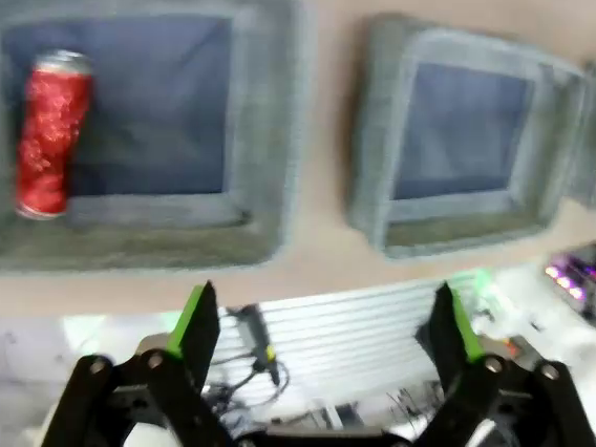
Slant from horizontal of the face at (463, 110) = 1°
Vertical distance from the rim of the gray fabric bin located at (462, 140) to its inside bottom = 7.8 centimeters
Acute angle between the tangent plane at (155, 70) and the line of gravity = 87°
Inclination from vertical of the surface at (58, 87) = 82°
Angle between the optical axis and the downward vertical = 35°
